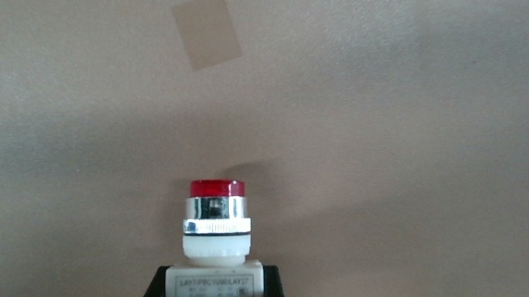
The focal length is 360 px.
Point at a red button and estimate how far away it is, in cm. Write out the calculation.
Position in the image: (202, 188)
Endpoints: (191, 188), (244, 188)
Span in the image = 244 - 191 = 53 px
True span ≈ 2.3 cm
Distance from the camera = focal length * true span / span in the image = 360 * 2.3 / 53 = 15.6 cm
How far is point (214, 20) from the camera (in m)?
0.156
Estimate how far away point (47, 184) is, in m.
0.168
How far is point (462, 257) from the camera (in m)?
0.180
